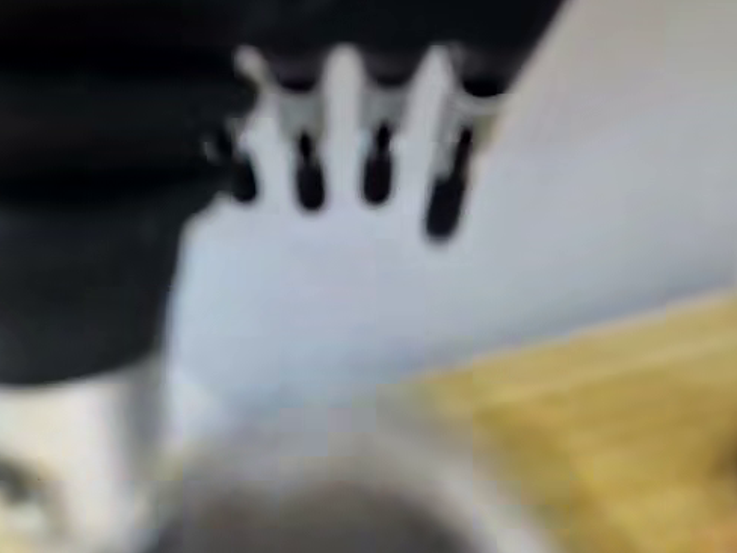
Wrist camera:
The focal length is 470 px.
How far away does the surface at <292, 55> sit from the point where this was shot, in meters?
0.072 m

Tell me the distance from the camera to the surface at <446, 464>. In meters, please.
0.148 m

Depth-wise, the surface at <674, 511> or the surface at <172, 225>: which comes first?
the surface at <172, 225>

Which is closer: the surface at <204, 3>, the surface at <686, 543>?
the surface at <204, 3>

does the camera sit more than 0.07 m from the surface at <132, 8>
no

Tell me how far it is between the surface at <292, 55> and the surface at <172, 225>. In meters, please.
0.031 m

